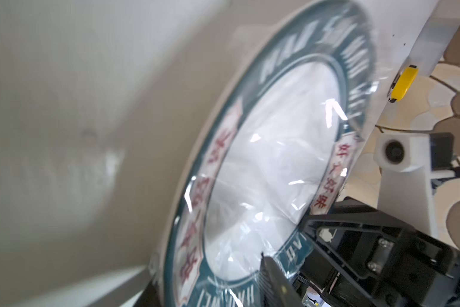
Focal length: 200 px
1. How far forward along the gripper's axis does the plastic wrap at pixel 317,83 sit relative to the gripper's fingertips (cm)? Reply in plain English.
Close to 3.4 cm.
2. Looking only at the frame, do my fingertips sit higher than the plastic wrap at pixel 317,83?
No.
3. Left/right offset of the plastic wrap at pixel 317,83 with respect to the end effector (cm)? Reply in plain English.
Roughly 4.6 cm right.
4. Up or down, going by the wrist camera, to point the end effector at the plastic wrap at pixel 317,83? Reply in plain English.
Needs to go up.
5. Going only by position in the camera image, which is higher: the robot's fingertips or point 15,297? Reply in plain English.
The robot's fingertips are higher in the camera image.
